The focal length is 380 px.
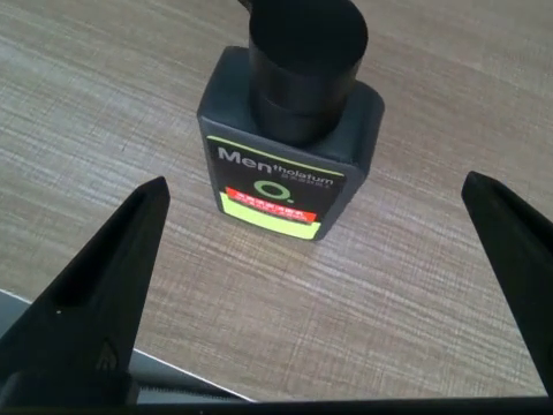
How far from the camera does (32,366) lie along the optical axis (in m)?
0.062

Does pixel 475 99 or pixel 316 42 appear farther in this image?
pixel 475 99

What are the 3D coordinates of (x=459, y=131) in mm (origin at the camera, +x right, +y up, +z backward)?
(123, 51, -250)

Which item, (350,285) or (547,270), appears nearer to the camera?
(547,270)

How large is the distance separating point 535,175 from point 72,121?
11.73 inches

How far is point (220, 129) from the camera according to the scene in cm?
12.6

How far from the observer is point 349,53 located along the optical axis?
0.099 metres

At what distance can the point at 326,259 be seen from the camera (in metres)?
0.214

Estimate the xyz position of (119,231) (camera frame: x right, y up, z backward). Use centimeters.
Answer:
(-3.8, -0.6, -9.2)

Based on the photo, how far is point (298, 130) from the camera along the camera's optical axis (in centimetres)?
11.8

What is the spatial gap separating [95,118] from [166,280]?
11.2 centimetres

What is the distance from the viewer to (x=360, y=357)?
0.199 metres

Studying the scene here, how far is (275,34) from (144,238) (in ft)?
0.208

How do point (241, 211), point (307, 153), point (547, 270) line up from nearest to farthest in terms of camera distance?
point (547, 270), point (307, 153), point (241, 211)

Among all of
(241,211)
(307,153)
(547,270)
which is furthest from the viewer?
(241,211)

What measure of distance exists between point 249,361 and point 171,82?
0.177 metres

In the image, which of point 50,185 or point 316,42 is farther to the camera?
point 50,185

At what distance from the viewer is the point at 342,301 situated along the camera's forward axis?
208mm

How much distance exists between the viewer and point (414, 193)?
23.2cm

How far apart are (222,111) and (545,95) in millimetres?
260

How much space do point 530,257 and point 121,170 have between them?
207 mm

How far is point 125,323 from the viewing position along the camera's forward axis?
8.5 centimetres

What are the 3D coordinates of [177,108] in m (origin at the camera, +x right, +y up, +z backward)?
(-0.062, 0.063, -0.239)
